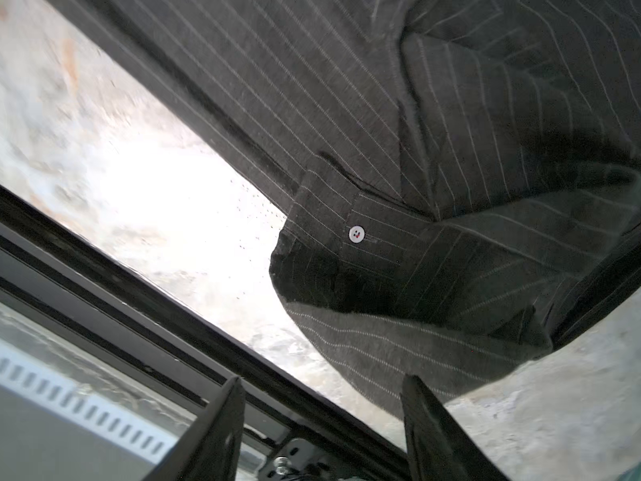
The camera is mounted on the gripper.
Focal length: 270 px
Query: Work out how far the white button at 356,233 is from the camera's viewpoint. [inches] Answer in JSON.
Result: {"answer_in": 7.7}
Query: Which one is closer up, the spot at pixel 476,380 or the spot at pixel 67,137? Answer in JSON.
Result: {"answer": "spot at pixel 476,380"}
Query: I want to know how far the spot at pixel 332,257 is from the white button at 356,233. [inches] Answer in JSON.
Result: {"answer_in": 0.9}
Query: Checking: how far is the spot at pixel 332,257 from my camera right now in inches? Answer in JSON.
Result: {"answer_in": 7.7}
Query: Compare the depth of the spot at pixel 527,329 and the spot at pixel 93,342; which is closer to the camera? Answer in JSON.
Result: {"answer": "spot at pixel 527,329"}
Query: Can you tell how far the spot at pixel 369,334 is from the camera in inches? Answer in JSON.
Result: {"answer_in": 5.3}
